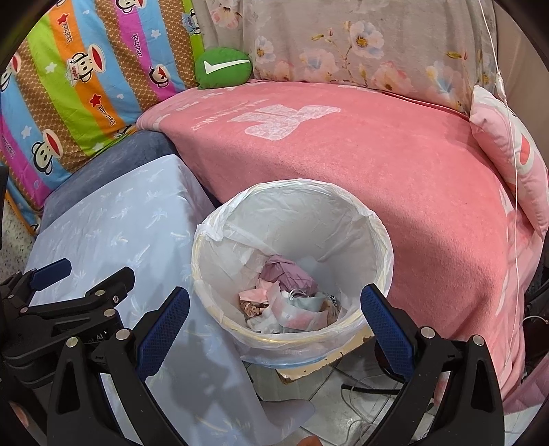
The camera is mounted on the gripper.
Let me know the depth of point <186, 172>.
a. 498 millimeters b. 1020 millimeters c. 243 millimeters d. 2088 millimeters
a
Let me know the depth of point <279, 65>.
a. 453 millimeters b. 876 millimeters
b
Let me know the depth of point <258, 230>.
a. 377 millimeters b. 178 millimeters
a
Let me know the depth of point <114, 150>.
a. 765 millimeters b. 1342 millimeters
a
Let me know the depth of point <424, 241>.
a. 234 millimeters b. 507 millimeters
a
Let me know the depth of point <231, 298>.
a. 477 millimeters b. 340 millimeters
b
